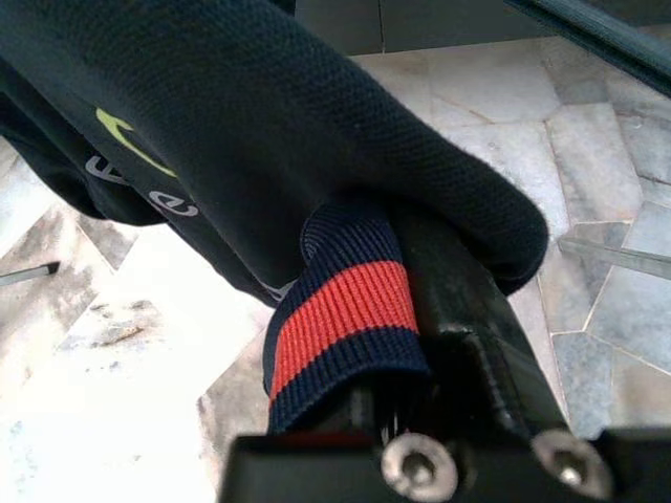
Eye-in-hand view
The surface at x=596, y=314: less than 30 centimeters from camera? Nope.
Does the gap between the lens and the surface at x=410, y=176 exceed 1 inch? Yep.
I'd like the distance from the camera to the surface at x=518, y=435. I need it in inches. About 2.5 inches.
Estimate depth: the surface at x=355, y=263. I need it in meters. Looks like 0.061 meters.
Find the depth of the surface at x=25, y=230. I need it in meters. Roughly 1.015 meters.
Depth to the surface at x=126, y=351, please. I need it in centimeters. Depth: 81.5 centimeters.
